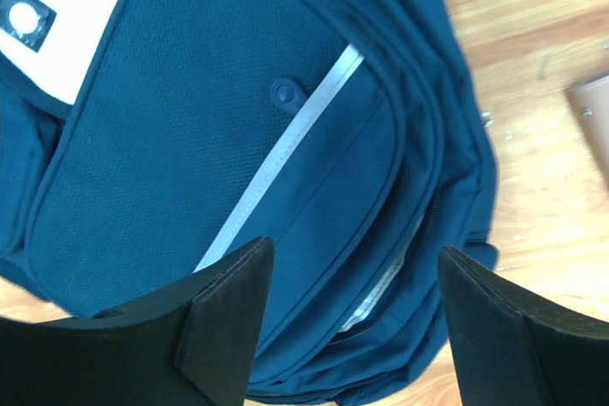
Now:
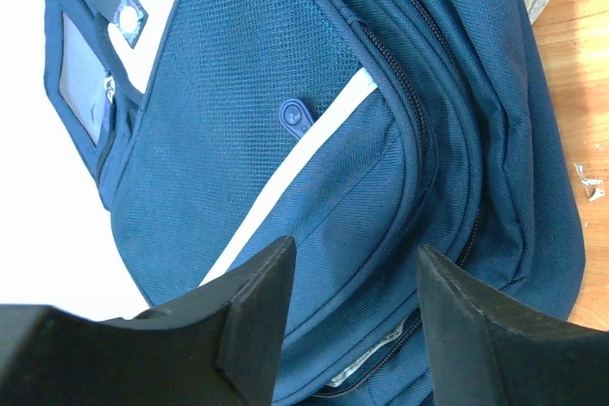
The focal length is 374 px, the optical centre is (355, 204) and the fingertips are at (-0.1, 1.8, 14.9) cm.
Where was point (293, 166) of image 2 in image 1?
[291, 141]
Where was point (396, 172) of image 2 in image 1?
[388, 125]
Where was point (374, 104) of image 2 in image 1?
[363, 74]
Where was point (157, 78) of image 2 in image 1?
[97, 80]
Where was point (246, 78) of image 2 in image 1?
[221, 67]
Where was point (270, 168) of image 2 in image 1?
[263, 148]
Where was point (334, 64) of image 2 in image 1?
[320, 44]
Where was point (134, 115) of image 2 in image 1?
[50, 128]
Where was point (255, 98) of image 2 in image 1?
[235, 85]
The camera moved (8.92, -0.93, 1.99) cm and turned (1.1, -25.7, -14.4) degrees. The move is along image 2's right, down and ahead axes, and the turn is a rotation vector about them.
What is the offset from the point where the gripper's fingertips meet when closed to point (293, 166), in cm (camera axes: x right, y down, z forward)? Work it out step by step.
Match in image 1: (291, 141)
Lens distortion: small
Corrected for the turn = (291, 141) rotated by (-1.1, 25.7, 14.4) degrees = (478, 154)
Parallax in x = 478 - 293 = 185 px
Pixels from centre = 478 - 355 = 123 px
Depth = (focal length · move right - pixels from centre · move ahead) / parallax = (374 · 8.92 - 123 · 1.99) / 185 = (3336.08 - 244.77) / 185 = 3091.31 / 185 = 16.7 cm
Right of the camera = (x - centre x) · depth / focal length = (293 - 355) · 16.7 / 374 = -2.8 cm
Down from the camera = (y - centre y) · depth / focal length = (166 - 204) · 16.7 / 374 = -1.7 cm
Offset = (right, down, depth) - fingertips = (-2.8, -1.7, 16.7) - (-0.1, 1.8, 14.9) = (-2.7, -3.5, 1.8) cm
Between the fingers? no
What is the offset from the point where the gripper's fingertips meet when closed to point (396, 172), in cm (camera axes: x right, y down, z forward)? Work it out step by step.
Match in image 1: (388, 125)
Lens distortion: small
Corrected for the turn = (388, 125) rotated by (-1.1, 25.7, 14.4) degrees = (598, 156)
Parallax in x = 598 - 396 = 202 px
Pixels from centre = 598 - 355 = 243 px
Depth = (focal length · move right - pixels from centre · move ahead) / parallax = (374 · 8.92 - 243 · 1.99) / 202 = (3336.08 - 483.57) / 202 = 2852.51 / 202 = 14.1 cm
Right of the camera = (x - centre x) · depth / focal length = (396 - 355) · 14.1 / 374 = 1.5 cm
Down from the camera = (y - centre y) · depth / focal length = (172 - 204) · 14.1 / 374 = -1.2 cm
Offset = (right, down, depth) - fingertips = (1.5, -1.2, 14.1) - (-0.1, 1.8, 14.9) = (1.6, -3.0, -0.8) cm
Between the fingers? no
